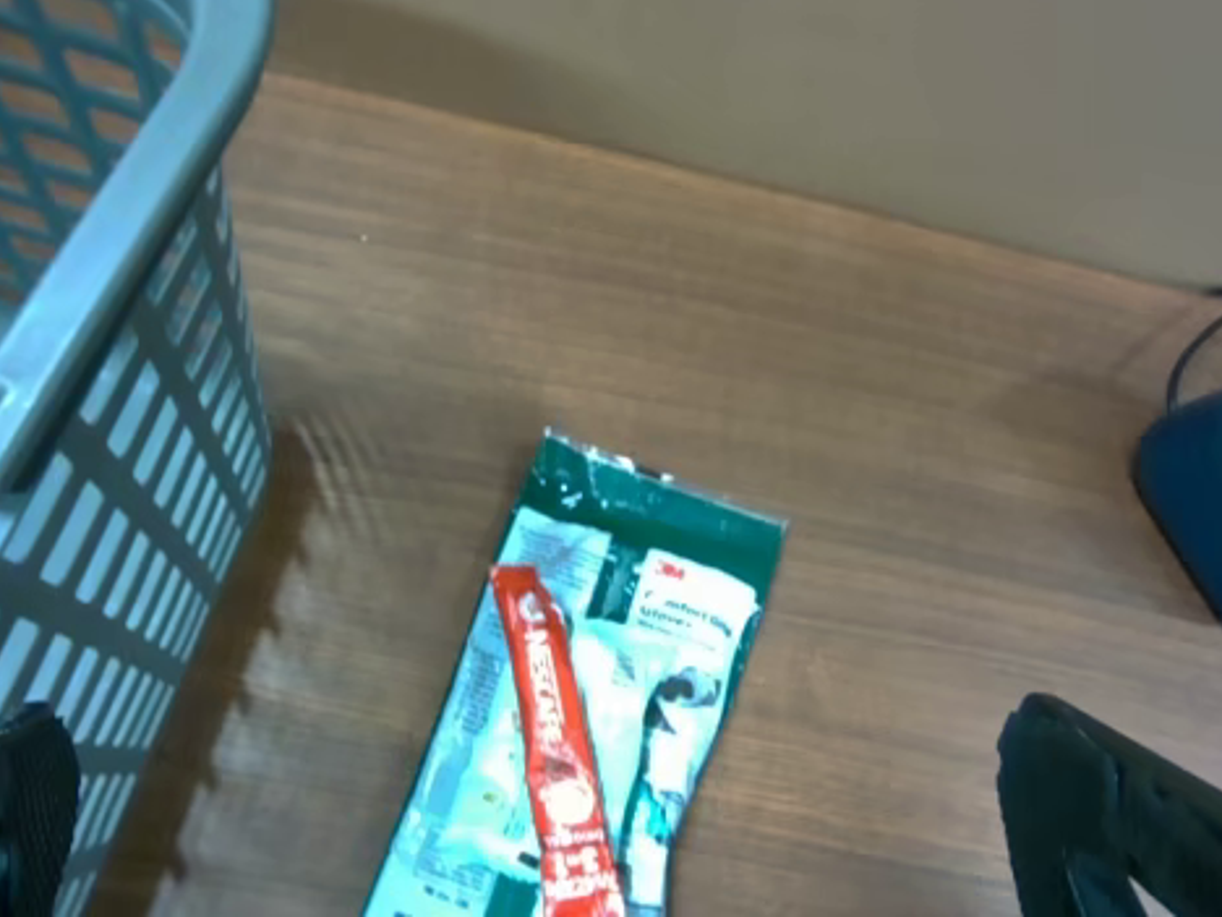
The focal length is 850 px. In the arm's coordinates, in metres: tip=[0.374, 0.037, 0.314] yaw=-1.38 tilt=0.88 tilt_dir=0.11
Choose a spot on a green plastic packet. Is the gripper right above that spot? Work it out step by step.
Green plastic packet: pixel (651, 555)
Going straight down, the gripper lands at: (488, 803)
Gap right in the image ≈ 0.078 m
Gap up in the image ≈ 0.119 m
Image right, in the arm's axes = (cos(yaw), sin(yaw)) = (cos(-1.38), sin(-1.38)) = (0.190, -0.982)
Image up, in the arm's axes = (-sin(yaw), cos(yaw)) = (0.982, 0.190)
Move = gap right · image right + gap up · image up = 0.078 · (0.190, -0.982) + 0.119 · (0.982, 0.190) = (0.132, -0.054) m
Target = tip + move = (0.374, 0.037) + (0.132, -0.054) = (0.506, -0.017) m
Distance to move = √(0.132² + (-0.054)²) = 0.143 m
Lined up (within 0.02 m)? 0.143 ≥ 0.02, so no
